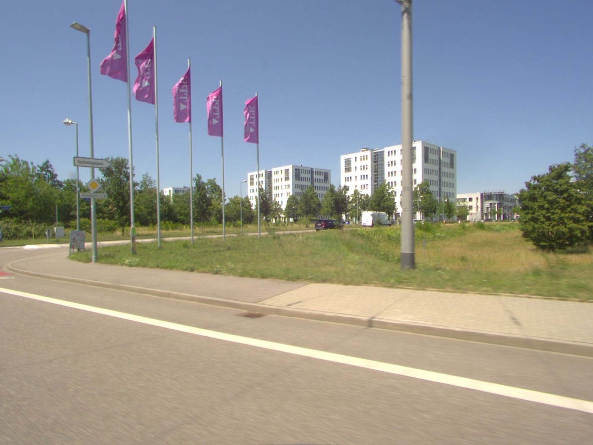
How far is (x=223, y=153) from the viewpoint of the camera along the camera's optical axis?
28410 millimetres

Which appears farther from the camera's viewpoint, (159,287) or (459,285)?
(159,287)

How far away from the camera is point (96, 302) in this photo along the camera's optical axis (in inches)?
298

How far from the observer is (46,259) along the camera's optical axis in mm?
15731

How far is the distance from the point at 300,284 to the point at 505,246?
44.9m

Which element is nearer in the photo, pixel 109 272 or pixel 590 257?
pixel 109 272

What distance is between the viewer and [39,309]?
696 centimetres

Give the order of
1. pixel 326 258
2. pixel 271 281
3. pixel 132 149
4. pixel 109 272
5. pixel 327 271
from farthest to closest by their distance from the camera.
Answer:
1. pixel 132 149
2. pixel 326 258
3. pixel 109 272
4. pixel 327 271
5. pixel 271 281

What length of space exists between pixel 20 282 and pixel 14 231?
106 ft

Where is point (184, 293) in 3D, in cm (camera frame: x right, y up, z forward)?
(-252, -154, 816)

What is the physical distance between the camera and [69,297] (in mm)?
8120

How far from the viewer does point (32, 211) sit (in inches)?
1609

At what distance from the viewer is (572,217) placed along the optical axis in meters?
34.7

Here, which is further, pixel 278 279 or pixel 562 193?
pixel 562 193

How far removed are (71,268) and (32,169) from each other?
1411 inches

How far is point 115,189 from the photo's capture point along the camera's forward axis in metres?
38.6

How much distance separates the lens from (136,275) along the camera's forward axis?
1087 cm

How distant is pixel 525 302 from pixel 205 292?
640 cm

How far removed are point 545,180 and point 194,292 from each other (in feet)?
127

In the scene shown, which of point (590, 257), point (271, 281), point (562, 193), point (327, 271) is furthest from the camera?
point (562, 193)

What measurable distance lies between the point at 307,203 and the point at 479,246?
2856cm

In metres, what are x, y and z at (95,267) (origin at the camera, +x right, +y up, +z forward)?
(-7.03, -1.51, 12.74)

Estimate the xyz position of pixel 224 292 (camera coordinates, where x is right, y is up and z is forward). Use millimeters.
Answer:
(-1643, -1533, 8334)
